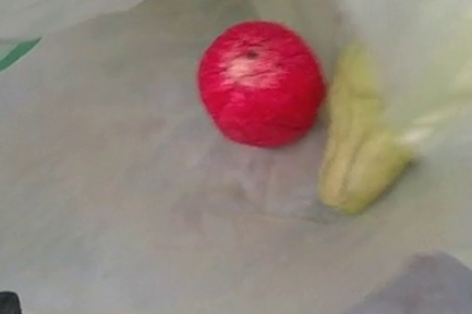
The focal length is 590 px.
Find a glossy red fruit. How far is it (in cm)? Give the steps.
Pixel: (261, 85)
Endpoints: (229, 28), (294, 141)
Size in the image = sqrt((294 - 229)^2 + (141 - 28)^2) = 130 px
Physical size: about 6.6 cm
Distance from the camera = focal length * physical size / size in the image = 590 * 6.6 / 130 = 30.0 cm
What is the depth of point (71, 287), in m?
0.287
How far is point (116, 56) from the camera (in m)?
0.391
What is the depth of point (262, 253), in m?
0.283
